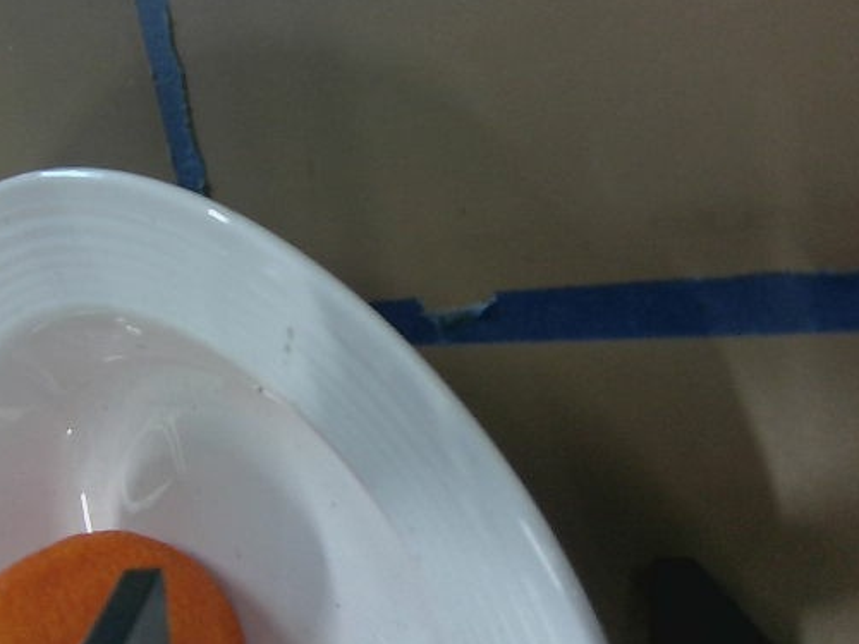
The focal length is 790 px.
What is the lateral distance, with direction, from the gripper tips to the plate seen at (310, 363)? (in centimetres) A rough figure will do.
left by 2 cm
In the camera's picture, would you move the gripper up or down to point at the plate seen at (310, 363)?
up
